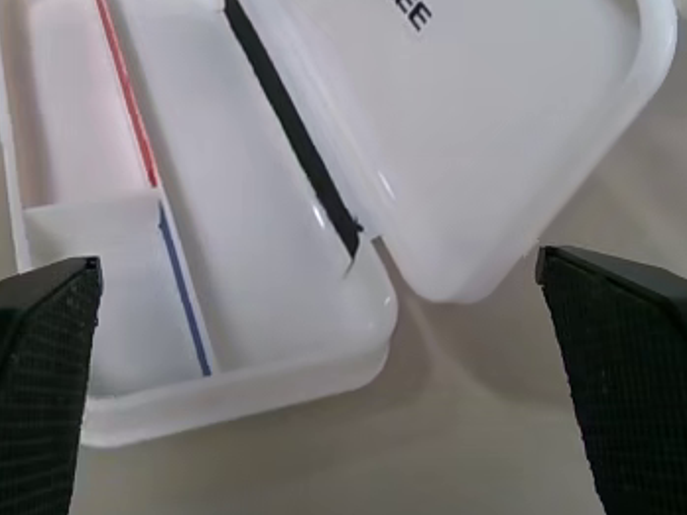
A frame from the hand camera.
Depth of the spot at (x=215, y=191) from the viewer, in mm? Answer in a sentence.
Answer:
It's about 211 mm away.
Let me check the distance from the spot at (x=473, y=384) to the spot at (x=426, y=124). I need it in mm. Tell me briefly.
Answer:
Somewhere around 62 mm.
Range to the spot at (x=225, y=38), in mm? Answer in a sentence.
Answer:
The camera is 255 mm from the spot at (x=225, y=38).
